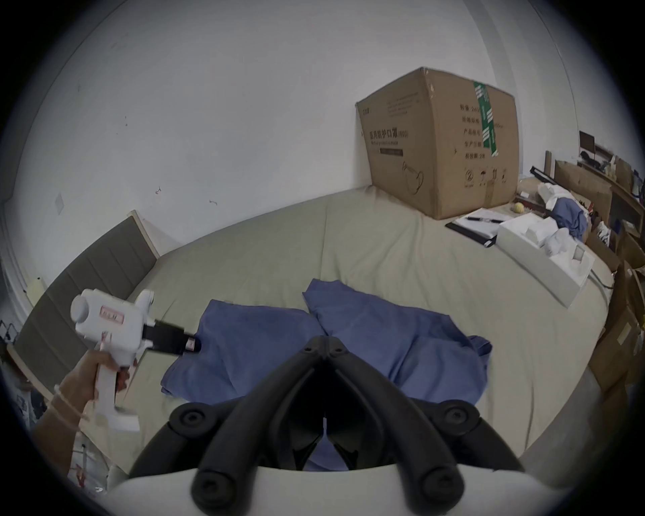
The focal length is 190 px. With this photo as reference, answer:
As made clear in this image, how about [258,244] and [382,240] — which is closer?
[382,240]

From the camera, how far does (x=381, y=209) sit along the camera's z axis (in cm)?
70.3

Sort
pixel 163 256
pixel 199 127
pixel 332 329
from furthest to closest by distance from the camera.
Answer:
pixel 163 256 → pixel 199 127 → pixel 332 329

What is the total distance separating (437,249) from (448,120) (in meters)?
0.394

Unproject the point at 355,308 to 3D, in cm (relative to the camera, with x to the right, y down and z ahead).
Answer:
(5.8, 8.7, 32.3)

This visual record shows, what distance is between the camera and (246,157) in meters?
0.874

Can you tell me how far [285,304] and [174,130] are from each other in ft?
3.712

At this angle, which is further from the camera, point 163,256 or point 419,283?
point 163,256

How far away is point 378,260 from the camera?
17.46 inches

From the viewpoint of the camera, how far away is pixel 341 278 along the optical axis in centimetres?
42.0

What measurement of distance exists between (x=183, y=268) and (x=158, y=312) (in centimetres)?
27.8

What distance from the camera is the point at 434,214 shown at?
1.829 feet

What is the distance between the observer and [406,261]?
0.418 metres

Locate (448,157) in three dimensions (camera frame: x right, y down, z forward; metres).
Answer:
(0.383, -0.309, 0.446)

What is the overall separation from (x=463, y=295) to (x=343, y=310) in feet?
0.773

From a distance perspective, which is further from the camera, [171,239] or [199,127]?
[171,239]

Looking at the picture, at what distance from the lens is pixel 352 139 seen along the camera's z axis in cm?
91.9

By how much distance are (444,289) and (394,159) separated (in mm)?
606

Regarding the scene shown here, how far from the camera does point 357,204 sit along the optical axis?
80.8cm

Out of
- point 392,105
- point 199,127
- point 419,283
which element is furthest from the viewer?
point 199,127

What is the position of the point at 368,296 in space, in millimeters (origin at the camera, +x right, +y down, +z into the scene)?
(85, 70, 344)

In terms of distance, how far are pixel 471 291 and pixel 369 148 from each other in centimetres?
89.5

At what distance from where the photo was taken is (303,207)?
0.933 meters
